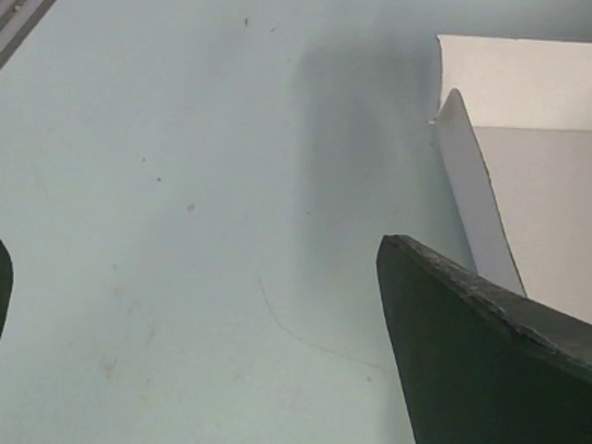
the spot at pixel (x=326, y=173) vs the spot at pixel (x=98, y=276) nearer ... spot at pixel (x=98, y=276)
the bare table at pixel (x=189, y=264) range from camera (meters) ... 0.40
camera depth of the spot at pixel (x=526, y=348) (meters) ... 0.09
